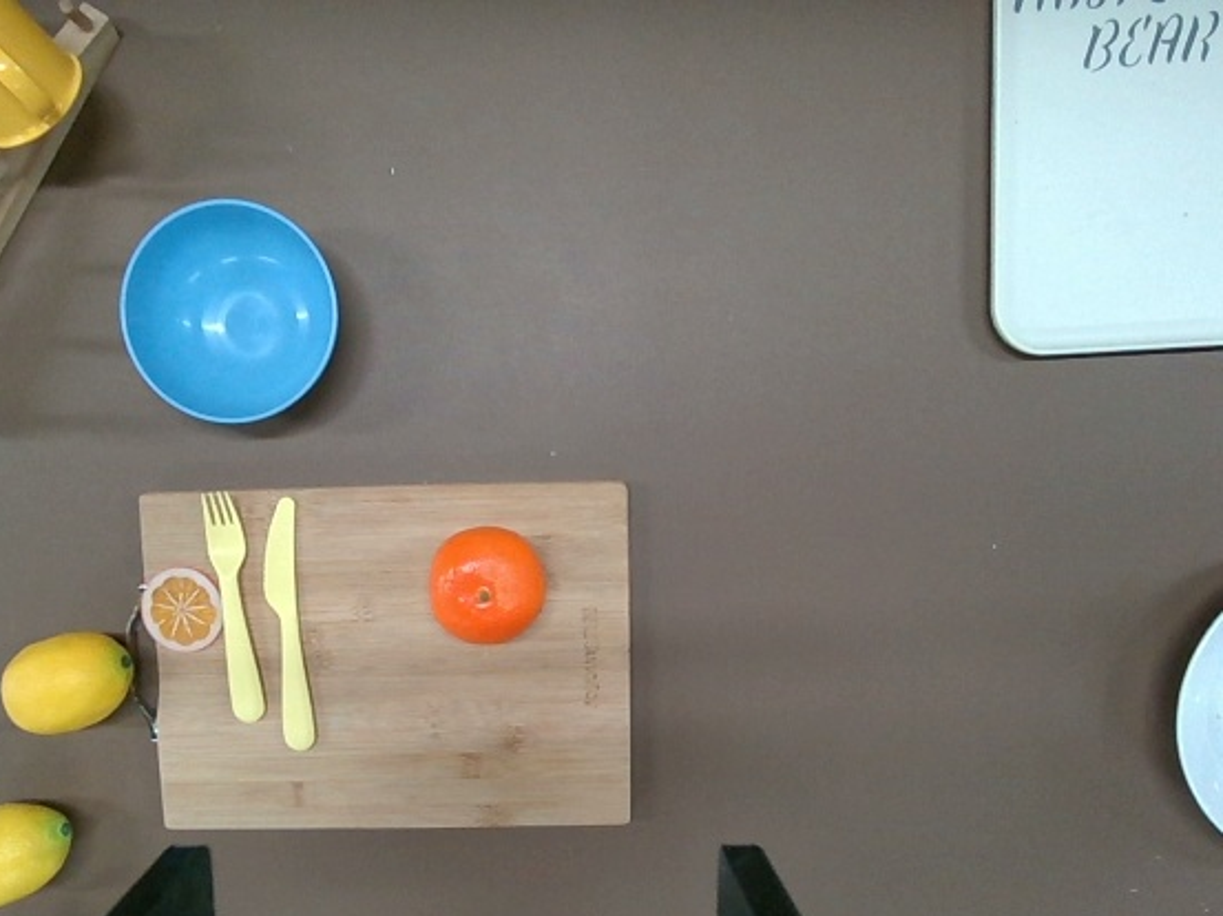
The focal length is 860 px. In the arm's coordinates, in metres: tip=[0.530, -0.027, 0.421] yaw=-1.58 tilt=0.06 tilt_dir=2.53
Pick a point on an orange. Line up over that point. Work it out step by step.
Orange: at (487, 574)
Going straight down, the gripper lands at: (527, 555)
Offset right in the image ≈ -0.024 m
Offset up in the image ≈ -0.009 m
Image right, in the arm's axes = (cos(yaw), sin(yaw)) = (cos(-1.58), sin(-1.58)) = (-0.009, -1.000)
Image up, in the arm's axes = (-sin(yaw), cos(yaw)) = (1.000, -0.009)
Move = offset right · image right + offset up · image up = -0.024 · (-0.009, -1.000) + (-0.009) · (1.000, -0.009) = (-0.009, 0.024) m
Target = tip + move = (0.530, -0.027) + (-0.009, 0.024) = (0.521, -0.003) m
Distance to move = √((-0.009)² + 0.024²) = 0.026 m
Lined up to begin with (within 0.02 m)? 0.026 ≥ 0.02, so no
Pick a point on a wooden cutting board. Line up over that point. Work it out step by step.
Wooden cutting board: at (443, 731)
Going straight down, the gripper lands at: (527, 555)
Offset right in the image ≈ -0.063 m
Offset up in the image ≈ -0.128 m
Image right, in the arm's axes = (cos(yaw), sin(yaw)) = (cos(-1.58), sin(-1.58)) = (-0.009, -1.000)
Image up, in the arm's axes = (-sin(yaw), cos(yaw)) = (1.000, -0.009)
Move = offset right · image right + offset up · image up = -0.063 · (-0.009, -1.000) + (-0.128) · (1.000, -0.009) = (-0.127, 0.064) m
Target = tip + move = (0.530, -0.027) + (-0.127, 0.064) = (0.403, 0.037) m
Distance to move = √((-0.127)² + 0.064²) = 0.142 m
Lined up to begin with (within 0.02 m)? 0.142 ≥ 0.02, so no
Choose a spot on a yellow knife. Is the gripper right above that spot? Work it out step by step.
Yellow knife: at (281, 576)
Going straight down, the gripper lands at: (527, 555)
Offset right in the image ≈ -0.168 m
Offset up in the image ≈ -0.017 m
Image right, in the arm's axes = (cos(yaw), sin(yaw)) = (cos(-1.58), sin(-1.58)) = (-0.009, -1.000)
Image up, in the arm's axes = (-sin(yaw), cos(yaw)) = (1.000, -0.009)
Move = offset right · image right + offset up · image up = -0.168 · (-0.009, -1.000) + (-0.017) · (1.000, -0.009) = (-0.015, 0.168) m
Target = tip + move = (0.530, -0.027) + (-0.015, 0.168) = (0.515, 0.141) m
Distance to move = √((-0.015)² + 0.168²) = 0.169 m
Lined up (within 0.02 m)? 0.169 ≥ 0.02, so no
